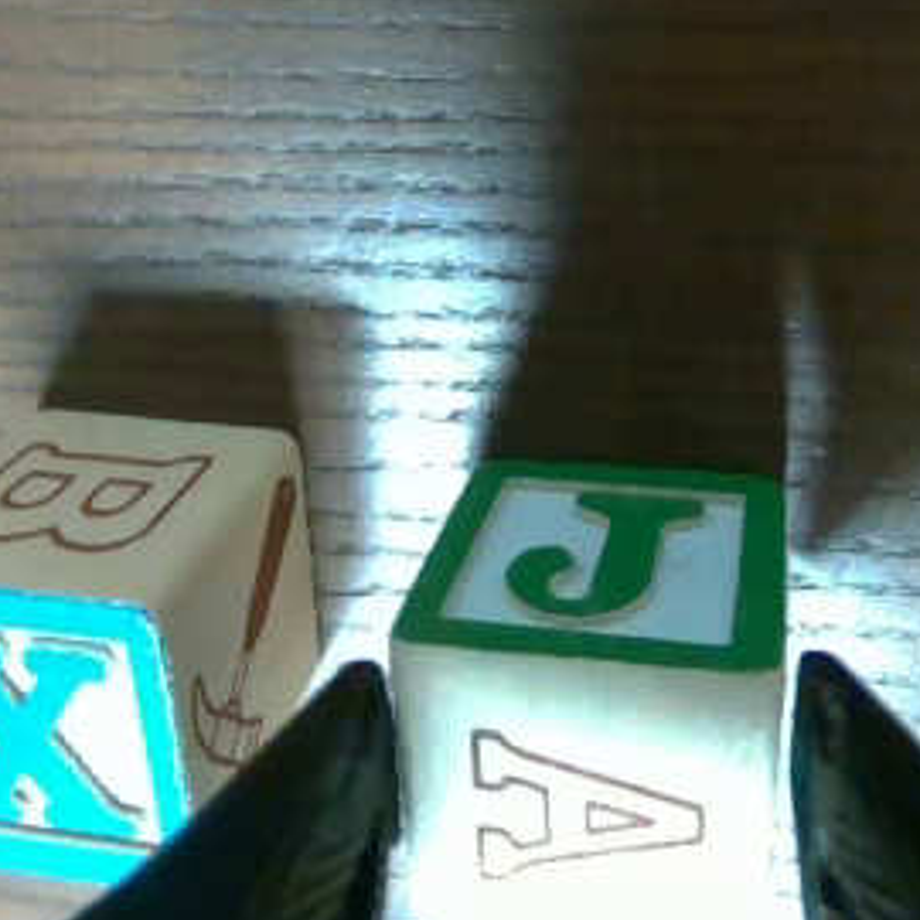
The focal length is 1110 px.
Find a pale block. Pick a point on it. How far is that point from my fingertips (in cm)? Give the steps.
Where the fingertips would meet: at (570, 752), depth ≈ 9.5 cm
Pale block: at (594, 611), depth ≈ 8.7 cm
Forward = object depth - fingertip depth = 8.7 - 9.5 = -0.8 cm
Right of the fingertips ≈ 0.2 cm
Down from the fingertips ≈ -1.4 cm
Total distance = √(forward² + right² + down²) = √((-0.8)² + 0.2² + (-1.4)²) = 1.6 cm
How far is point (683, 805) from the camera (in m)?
0.085
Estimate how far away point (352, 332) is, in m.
0.105
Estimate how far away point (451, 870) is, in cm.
9.0
